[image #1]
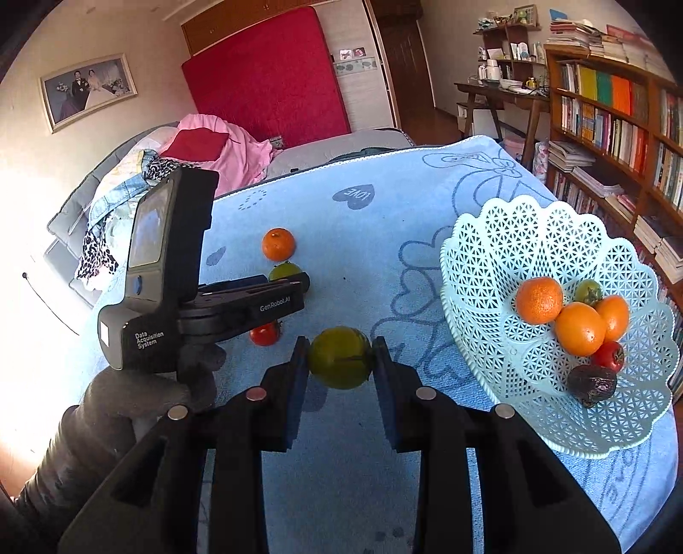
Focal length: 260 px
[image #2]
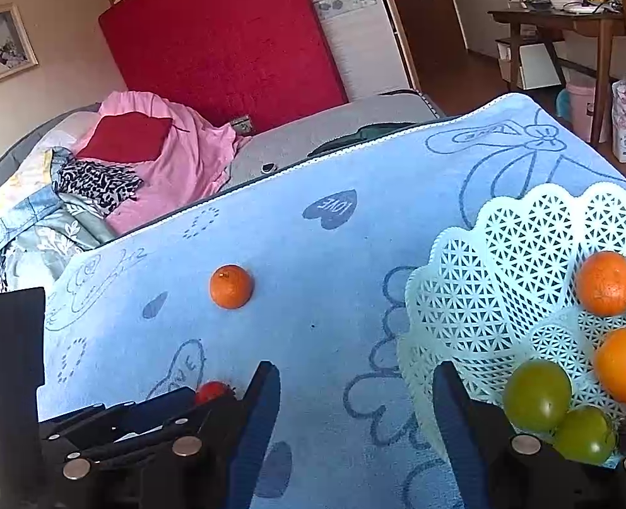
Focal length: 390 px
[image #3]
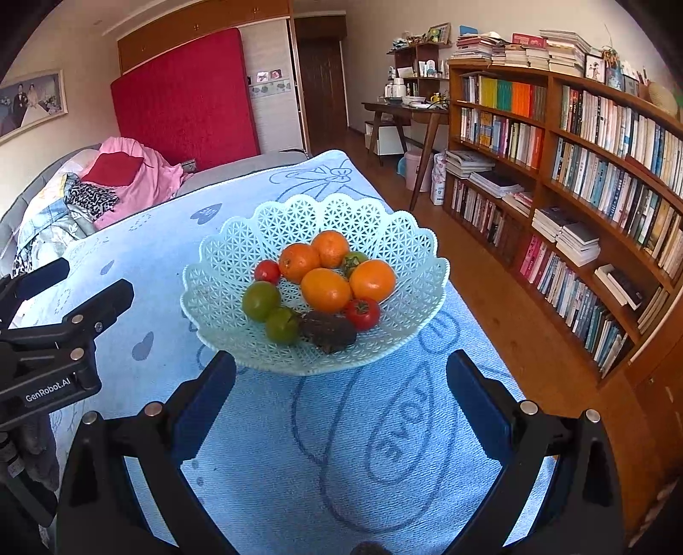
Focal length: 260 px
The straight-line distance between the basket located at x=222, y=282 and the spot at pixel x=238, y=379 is 9.0 cm.
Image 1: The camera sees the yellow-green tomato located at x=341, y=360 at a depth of 10.9 cm.
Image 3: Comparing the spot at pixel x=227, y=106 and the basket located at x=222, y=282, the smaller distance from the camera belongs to the basket located at x=222, y=282.
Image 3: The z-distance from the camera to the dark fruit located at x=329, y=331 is 17.8 cm.
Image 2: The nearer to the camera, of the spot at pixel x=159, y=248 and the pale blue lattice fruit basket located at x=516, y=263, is the pale blue lattice fruit basket located at x=516, y=263.
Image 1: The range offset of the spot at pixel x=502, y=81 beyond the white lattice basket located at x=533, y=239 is 99.3 cm.
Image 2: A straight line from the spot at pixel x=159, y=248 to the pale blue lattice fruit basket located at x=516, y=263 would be 44.9 cm long.
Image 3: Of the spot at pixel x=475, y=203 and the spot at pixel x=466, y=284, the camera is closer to the spot at pixel x=466, y=284.
